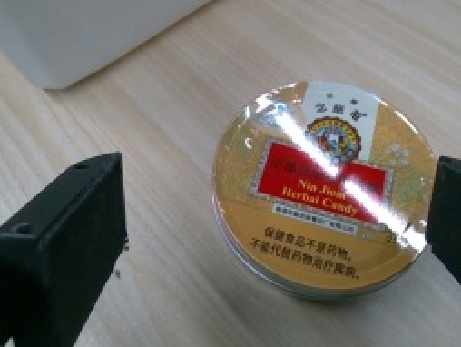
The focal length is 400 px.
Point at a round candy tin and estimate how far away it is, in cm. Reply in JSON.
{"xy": [323, 160], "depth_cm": 12.5}
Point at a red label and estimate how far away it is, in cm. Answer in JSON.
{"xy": [294, 180], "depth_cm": 12.2}
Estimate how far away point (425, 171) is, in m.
0.12
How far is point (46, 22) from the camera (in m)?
0.13
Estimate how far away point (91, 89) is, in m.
0.17
